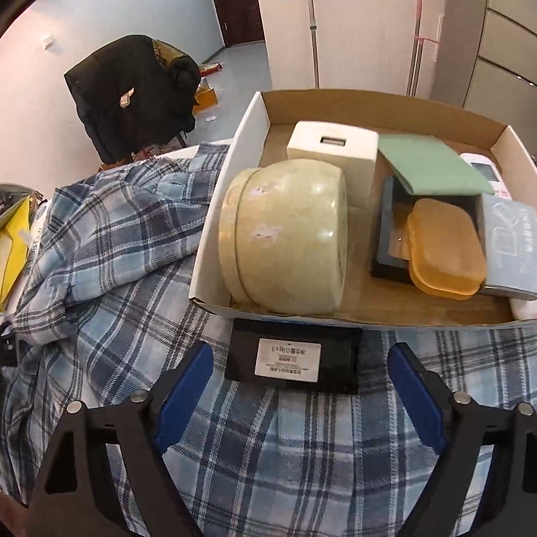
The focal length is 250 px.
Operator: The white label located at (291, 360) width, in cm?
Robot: 1.9cm.
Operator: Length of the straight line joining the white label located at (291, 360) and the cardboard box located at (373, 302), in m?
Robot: 0.057m.
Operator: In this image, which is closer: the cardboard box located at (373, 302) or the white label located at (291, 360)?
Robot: The white label.
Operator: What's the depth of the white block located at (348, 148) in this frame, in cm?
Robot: 10.8cm.
